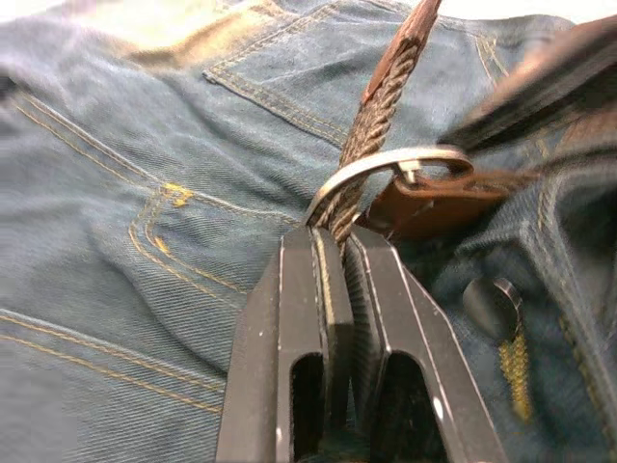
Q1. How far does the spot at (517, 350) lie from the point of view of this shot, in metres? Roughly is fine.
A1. 0.09m

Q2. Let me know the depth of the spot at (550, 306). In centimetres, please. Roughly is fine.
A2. 8cm

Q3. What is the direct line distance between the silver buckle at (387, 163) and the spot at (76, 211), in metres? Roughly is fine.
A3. 0.16m

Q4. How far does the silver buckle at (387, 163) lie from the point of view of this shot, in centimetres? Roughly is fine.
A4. 8cm

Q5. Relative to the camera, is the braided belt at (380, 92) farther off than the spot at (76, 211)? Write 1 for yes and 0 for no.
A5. 0

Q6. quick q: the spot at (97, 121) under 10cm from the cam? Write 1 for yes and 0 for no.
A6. 0

